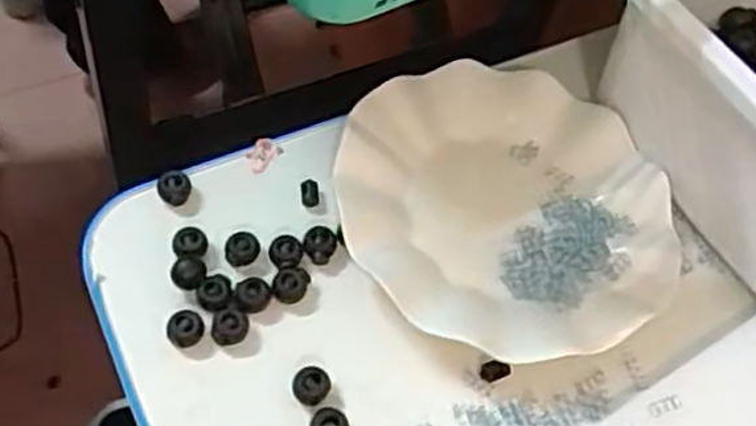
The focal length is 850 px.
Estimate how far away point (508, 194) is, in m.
0.447
